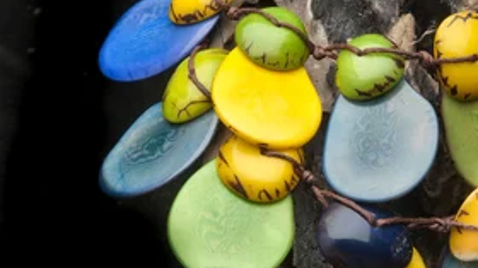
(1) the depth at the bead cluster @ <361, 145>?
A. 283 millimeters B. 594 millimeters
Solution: B
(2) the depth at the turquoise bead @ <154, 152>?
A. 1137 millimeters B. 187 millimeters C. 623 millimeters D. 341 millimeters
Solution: C
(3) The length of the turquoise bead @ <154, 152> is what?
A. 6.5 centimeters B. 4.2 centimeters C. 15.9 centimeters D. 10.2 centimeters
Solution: B
